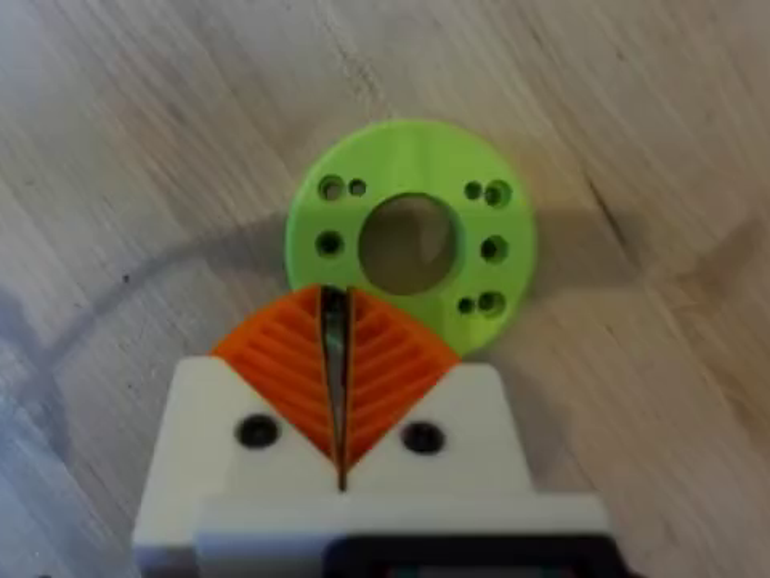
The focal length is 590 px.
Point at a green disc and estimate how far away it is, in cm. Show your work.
Pixel: (408, 158)
Endpoints: (305, 180), (533, 270)
Apparent span = √((533 - 305)² + (270 - 180)²) = 245 px
Real span ≈ 8.7 cm
Distance = focal length × real span / apparent span = 590 × 8.7 / 245 = 21.0 cm
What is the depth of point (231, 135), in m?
0.219
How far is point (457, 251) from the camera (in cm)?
21.1
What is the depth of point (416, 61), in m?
0.218
